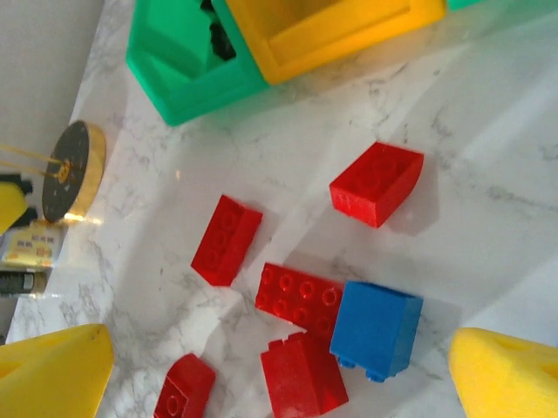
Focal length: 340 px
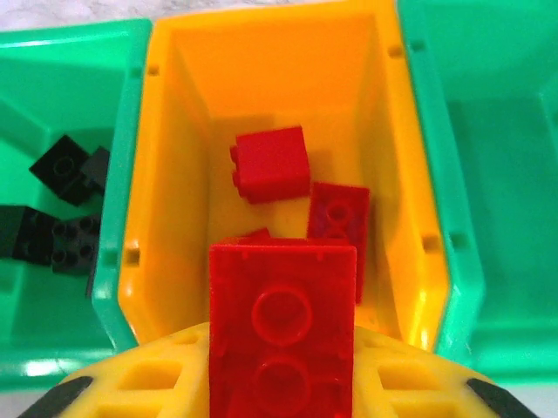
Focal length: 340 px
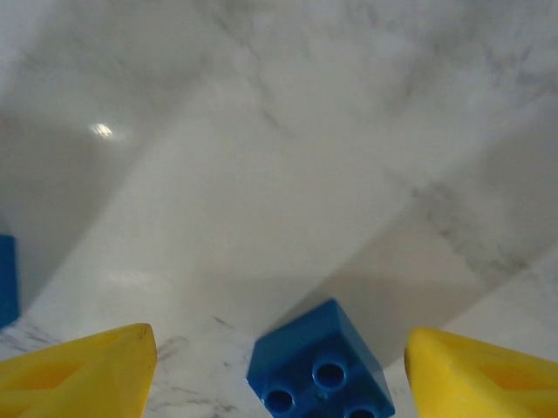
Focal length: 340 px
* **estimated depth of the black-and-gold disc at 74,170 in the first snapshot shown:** 46.5 cm
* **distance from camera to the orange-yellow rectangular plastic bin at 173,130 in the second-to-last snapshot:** 16.7 cm
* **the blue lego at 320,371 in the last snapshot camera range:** 9.2 cm
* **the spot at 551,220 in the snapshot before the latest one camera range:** 20.0 cm
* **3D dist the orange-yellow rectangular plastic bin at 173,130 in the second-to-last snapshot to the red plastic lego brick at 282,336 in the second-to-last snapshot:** 13.1 cm
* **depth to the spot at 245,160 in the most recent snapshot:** 10.4 cm
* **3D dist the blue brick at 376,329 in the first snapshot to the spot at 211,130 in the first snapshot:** 24.1 cm
